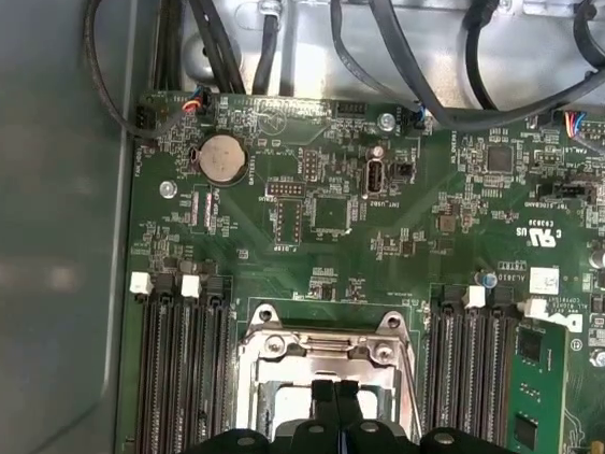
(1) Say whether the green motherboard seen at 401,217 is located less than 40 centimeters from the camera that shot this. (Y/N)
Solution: Y.
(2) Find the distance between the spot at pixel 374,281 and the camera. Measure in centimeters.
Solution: 18.6 centimeters.
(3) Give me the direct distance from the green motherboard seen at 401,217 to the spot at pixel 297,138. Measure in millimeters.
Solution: 58 millimeters.
